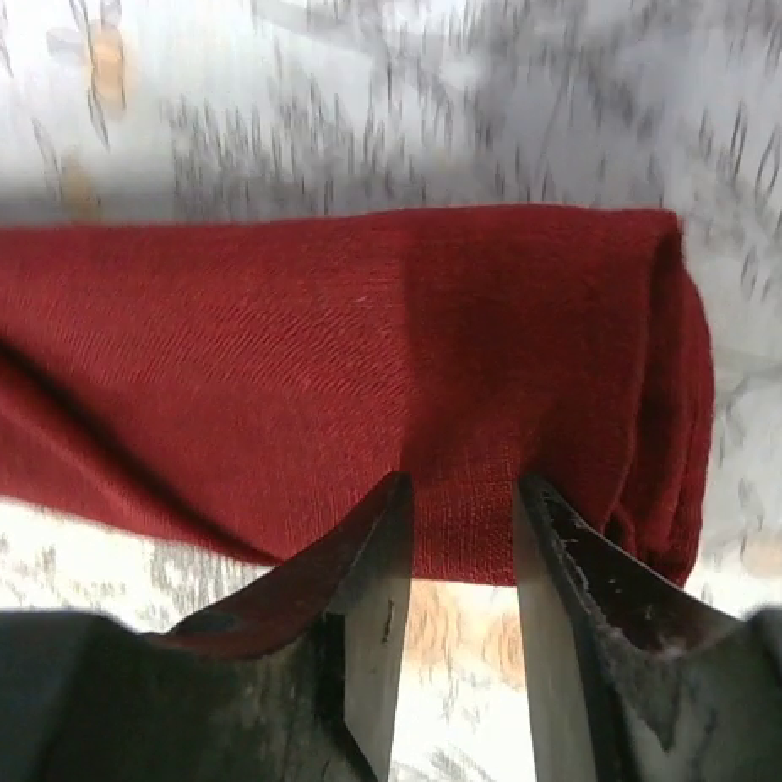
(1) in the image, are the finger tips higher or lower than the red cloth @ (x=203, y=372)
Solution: lower
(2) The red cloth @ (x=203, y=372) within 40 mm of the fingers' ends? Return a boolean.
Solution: false
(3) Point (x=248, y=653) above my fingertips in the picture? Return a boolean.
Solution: false
